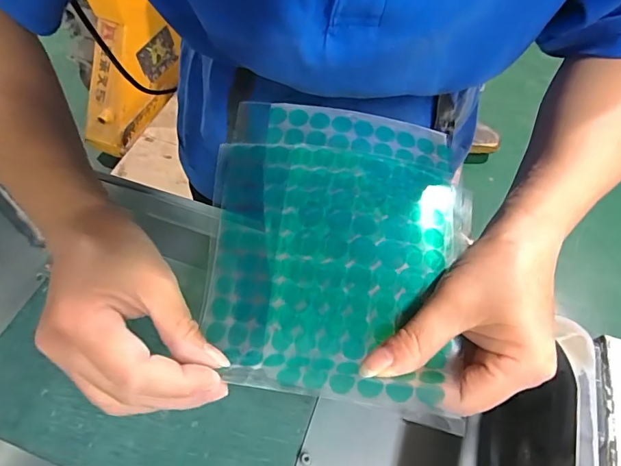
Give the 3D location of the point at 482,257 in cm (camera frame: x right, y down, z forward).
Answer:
(8.0, 1.1, 20.5)

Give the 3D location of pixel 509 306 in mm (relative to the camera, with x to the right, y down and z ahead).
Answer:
(87, 32, 192)

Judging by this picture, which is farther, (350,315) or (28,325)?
(28,325)

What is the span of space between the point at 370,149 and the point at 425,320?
4.08 inches

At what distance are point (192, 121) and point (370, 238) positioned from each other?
28.9cm

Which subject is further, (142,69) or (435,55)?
(142,69)

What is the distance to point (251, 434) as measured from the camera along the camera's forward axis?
33.4 centimetres

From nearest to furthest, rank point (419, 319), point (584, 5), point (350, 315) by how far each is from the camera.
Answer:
point (419, 319) → point (350, 315) → point (584, 5)

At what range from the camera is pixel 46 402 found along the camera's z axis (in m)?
0.34

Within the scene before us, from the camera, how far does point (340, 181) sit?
24.4cm

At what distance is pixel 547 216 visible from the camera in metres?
0.22

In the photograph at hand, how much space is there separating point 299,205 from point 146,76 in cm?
138.9

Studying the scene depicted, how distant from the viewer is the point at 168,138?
1.36 metres

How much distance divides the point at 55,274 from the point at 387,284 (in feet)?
0.53

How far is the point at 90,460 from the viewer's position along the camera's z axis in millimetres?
320

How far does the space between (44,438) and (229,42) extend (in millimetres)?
314

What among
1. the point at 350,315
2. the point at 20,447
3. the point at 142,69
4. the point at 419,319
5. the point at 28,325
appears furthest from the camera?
the point at 142,69

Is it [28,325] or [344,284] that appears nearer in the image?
[344,284]

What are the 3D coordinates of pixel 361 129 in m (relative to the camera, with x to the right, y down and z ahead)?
(0.030, -0.061, 0.258)

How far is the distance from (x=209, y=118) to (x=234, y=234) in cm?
21.4

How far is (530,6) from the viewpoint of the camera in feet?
0.83

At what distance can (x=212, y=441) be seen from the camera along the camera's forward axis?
1.087 feet

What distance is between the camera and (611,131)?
24.7 cm
